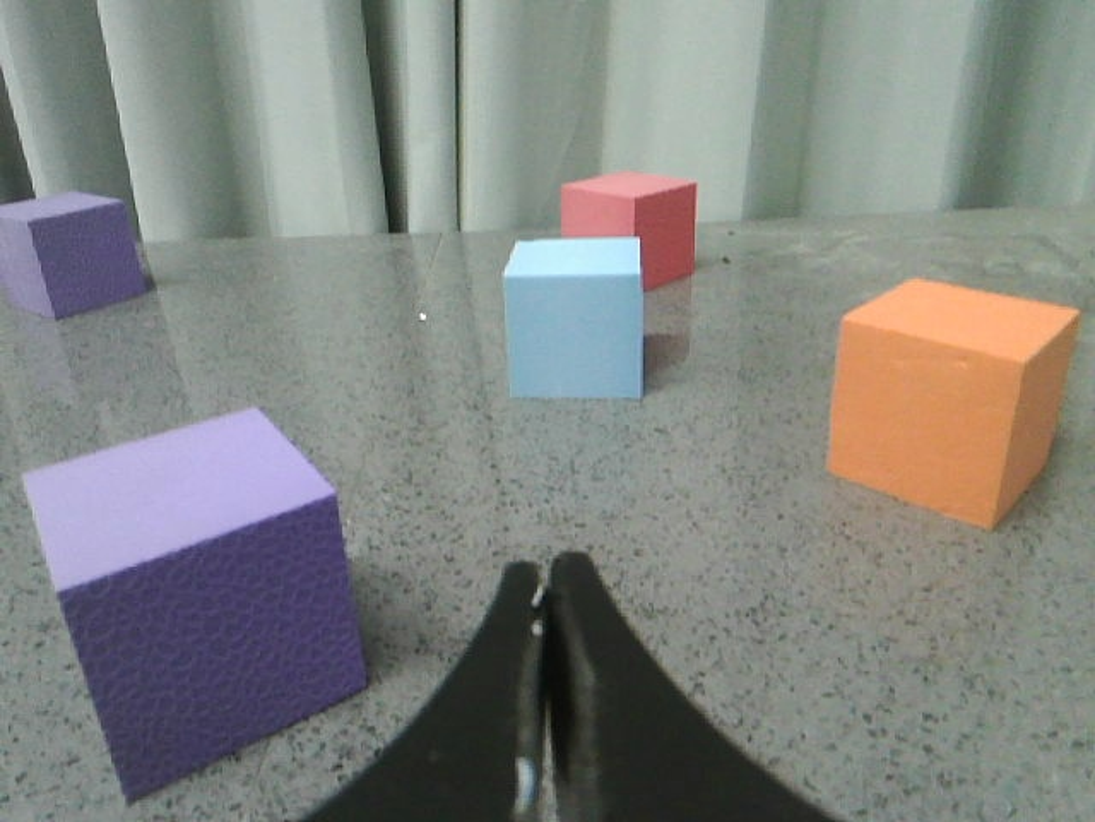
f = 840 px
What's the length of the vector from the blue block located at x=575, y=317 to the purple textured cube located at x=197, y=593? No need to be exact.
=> 9 in
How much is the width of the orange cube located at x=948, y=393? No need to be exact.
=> 3 in
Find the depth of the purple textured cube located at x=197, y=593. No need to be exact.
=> 7 in
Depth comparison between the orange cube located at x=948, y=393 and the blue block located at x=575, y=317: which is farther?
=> The blue block
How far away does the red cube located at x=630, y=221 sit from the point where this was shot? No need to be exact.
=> 20 in
